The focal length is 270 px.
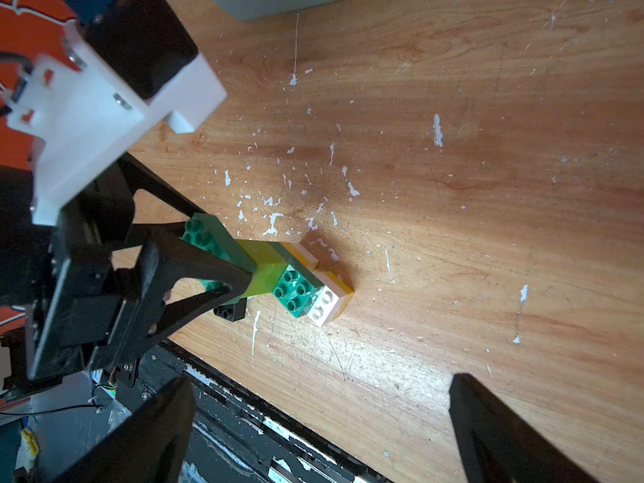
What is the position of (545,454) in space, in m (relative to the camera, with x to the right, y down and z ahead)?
(0.050, 0.044, 0.061)

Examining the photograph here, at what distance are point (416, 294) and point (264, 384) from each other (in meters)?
0.200

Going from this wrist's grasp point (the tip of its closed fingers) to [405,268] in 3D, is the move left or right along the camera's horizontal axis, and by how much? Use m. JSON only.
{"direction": "right", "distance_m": 0.075}

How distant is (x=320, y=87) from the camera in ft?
0.955

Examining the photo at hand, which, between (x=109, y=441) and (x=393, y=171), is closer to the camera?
(x=109, y=441)

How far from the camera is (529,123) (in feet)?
0.673

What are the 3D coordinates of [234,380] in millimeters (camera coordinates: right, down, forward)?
(-110, 162, 343)

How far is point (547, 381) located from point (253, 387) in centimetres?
28.0

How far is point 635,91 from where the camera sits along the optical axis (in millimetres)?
179

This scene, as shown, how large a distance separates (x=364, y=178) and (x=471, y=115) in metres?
0.101

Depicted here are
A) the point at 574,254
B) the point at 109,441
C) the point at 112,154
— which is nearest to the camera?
the point at 109,441

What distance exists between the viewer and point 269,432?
1.028 feet

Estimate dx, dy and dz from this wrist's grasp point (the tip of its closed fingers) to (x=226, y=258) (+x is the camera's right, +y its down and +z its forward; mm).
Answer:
(-68, -38, 94)

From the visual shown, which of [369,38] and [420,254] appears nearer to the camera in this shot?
[420,254]

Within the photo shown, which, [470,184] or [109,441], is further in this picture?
[470,184]

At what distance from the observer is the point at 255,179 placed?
33.0cm

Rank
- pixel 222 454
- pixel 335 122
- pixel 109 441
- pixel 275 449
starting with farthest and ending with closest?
pixel 222 454 > pixel 275 449 > pixel 335 122 > pixel 109 441

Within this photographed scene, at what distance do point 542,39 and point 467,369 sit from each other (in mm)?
245

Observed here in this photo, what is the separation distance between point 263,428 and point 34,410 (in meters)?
0.648

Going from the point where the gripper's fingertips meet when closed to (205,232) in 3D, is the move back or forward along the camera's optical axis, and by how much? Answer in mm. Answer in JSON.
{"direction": "forward", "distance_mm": 100}

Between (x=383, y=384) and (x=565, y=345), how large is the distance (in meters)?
0.140

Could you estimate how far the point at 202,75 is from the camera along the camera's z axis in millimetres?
127

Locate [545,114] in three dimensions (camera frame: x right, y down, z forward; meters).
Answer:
(0.167, -0.088, 0.201)

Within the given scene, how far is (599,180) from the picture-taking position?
186 mm

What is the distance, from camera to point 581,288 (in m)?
0.189

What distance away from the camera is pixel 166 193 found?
7.85 inches

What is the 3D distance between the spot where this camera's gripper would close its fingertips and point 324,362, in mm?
194
